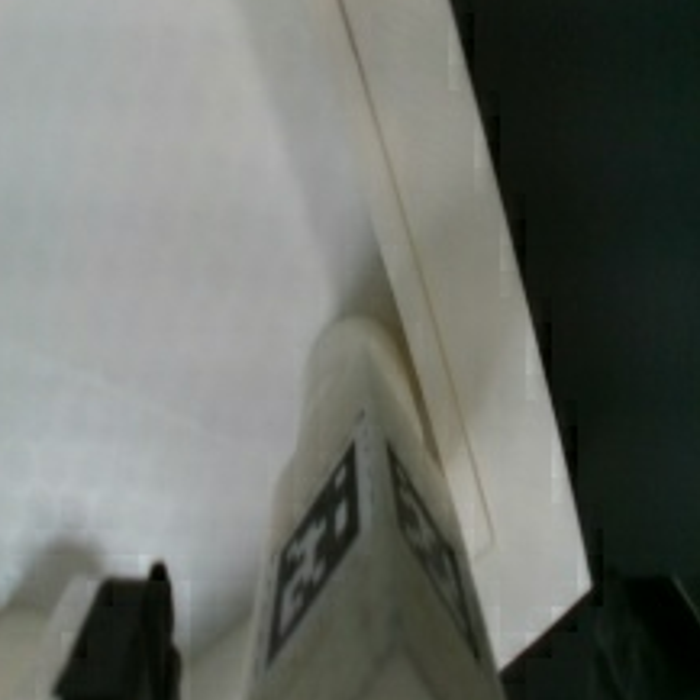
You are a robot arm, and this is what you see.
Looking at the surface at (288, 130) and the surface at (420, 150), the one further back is the surface at (288, 130).
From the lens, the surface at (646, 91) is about 14.3 cm away.
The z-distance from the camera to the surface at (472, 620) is 8.9 cm.
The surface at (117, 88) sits 13.5 cm from the camera.
